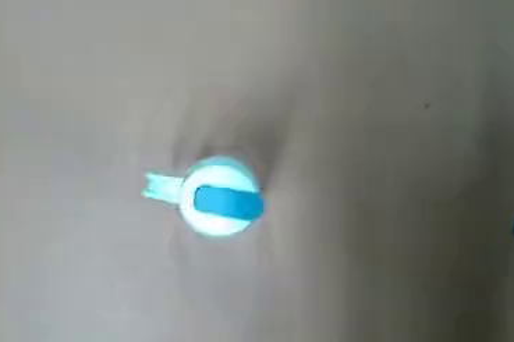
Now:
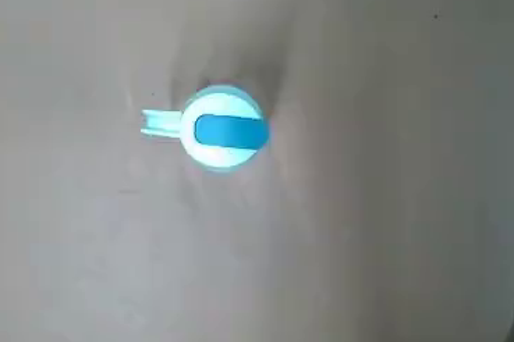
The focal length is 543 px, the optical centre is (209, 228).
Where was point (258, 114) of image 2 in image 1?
[255, 188]
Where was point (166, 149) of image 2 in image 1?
[165, 212]
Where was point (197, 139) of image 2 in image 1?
[195, 207]
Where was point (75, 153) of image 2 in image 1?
[77, 208]
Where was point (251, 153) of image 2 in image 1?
[246, 224]
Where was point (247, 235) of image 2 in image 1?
[236, 299]
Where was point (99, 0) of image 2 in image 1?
[114, 69]
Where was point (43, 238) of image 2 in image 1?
[38, 287]
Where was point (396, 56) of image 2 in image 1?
[386, 141]
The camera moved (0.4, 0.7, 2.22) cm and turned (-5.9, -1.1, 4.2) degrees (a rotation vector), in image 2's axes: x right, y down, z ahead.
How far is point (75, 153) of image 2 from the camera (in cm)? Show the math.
In image 1: (77, 208)
Lens distortion: small
Corrected for the turn = (77, 208) rotated by (5.9, 1.1, -4.2) degrees = (84, 161)
Disparity in x = 84 - 75 = 9 px, too small to triangulate
Estimated depth ≈ 59.1 cm
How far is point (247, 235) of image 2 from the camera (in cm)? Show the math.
In image 1: (236, 299)
Lens distortion: small
Corrected for the turn = (236, 299) rotated by (5.9, 1.1, -4.2) degrees = (249, 240)
Disparity in y = 240 - 235 = 5 px, too small to triangulate
Estimated depth ≈ 60.3 cm
